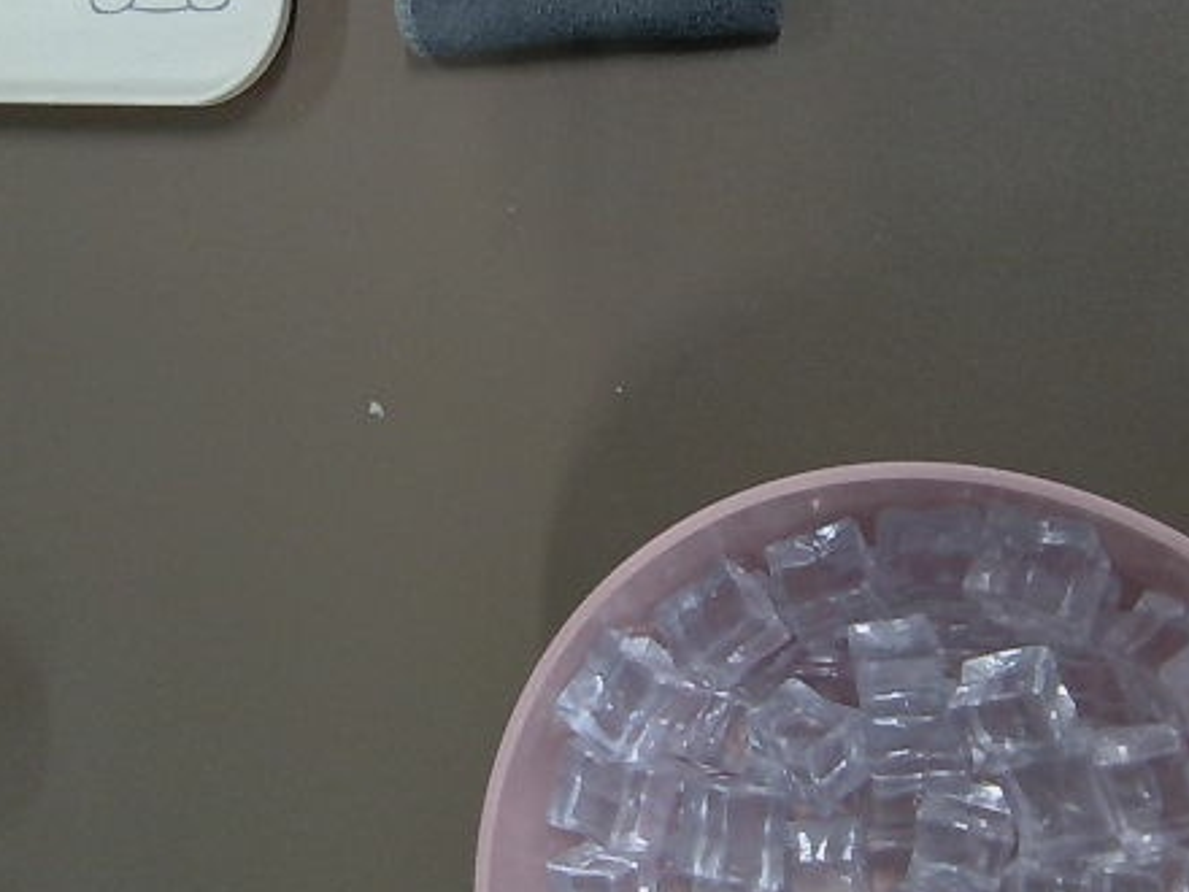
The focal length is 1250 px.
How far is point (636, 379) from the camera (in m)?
0.382
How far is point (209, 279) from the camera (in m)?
0.435
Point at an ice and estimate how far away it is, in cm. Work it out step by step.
Position in the image: (1041, 574)
Edges: (988, 548), (1103, 600)
Apparent size = √((1103 - 988)² + (600 - 548)²) = 126 px
Actual size ≈ 2.7 cm
Depth = focal length × actual size / apparent size = 1250 × 2.7 / 126 = 26.8 cm
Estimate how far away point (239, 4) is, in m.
0.435
